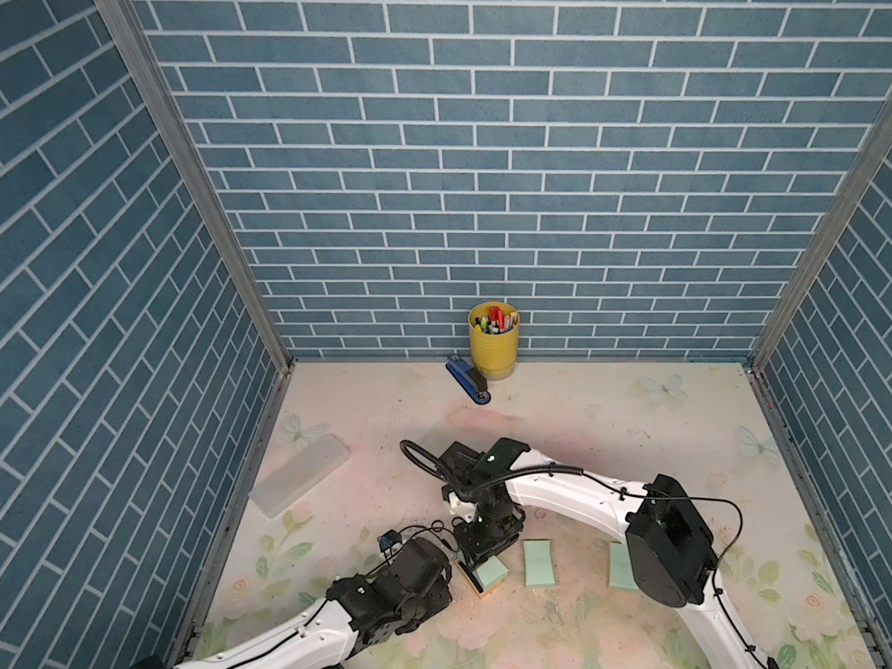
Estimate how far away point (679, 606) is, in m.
0.559
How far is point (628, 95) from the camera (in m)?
0.814
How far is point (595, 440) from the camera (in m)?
1.086
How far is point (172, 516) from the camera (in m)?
0.858
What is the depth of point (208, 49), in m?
0.767
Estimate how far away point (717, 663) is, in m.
0.640
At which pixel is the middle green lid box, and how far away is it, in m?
(539, 556), 0.892 m
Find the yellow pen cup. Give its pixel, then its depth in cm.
(494, 326), 113.7 cm
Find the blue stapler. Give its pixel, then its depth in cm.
(474, 383), 113.2 cm
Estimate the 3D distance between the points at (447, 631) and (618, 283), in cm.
78.2
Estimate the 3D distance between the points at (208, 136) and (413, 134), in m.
0.356
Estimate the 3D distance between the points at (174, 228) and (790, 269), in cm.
121.4
